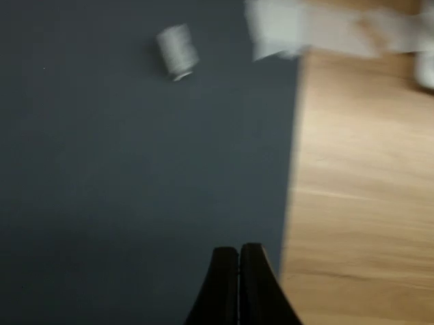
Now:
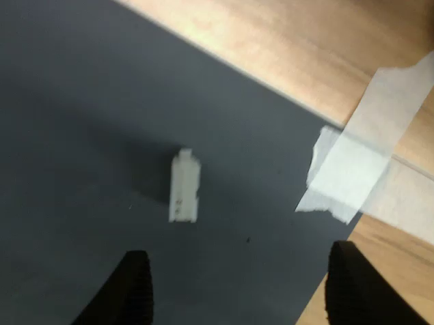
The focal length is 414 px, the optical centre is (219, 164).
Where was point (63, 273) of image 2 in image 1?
[109, 143]
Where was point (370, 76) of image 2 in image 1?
out of view
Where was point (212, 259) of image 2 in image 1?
[209, 106]
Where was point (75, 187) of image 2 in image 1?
[97, 77]
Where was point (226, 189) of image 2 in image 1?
[201, 51]
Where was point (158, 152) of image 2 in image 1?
[145, 37]
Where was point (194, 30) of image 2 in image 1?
out of view
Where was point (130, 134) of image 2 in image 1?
[122, 29]
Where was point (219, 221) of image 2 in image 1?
[204, 76]
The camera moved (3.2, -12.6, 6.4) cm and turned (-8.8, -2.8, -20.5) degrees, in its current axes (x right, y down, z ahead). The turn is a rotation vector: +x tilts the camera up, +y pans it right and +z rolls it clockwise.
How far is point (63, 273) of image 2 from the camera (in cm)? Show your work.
Match in image 1: (109, 143)
Lens distortion: small
Corrected for the turn = (109, 143) rotated by (8.8, 2.8, 20.5) degrees = (153, 46)
Parallax in y = 46 − 273 = -227 px
Pixels from centre = 46 − 164 = -118 px
Depth = (focal length × move down − pixels from centre × move ahead) / parallax = (414 × (-12.6) − (-118) × 6.4) / (-227) = (-5216.4 − (-755.2)) / (-227) = -4461.2 / (-227) = 19.7 cm
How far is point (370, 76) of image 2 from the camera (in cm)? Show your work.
Match in image 1: out of view, so can't triangulate
Depth ≈ 19.8 cm
